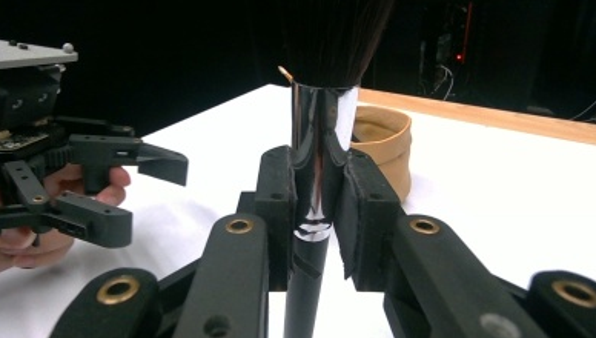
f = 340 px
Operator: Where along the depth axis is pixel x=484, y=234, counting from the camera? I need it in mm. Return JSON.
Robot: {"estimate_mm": 251}
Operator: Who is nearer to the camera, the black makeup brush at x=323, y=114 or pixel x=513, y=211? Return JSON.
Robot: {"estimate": "black makeup brush at x=323, y=114"}
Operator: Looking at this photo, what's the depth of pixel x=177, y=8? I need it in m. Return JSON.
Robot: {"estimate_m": 1.090}
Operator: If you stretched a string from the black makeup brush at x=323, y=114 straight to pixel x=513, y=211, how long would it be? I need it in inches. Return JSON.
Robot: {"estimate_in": 9.9}
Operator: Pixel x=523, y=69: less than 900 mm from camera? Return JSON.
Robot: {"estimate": false}
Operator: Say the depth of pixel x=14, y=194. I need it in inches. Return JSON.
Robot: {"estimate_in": 7.3}
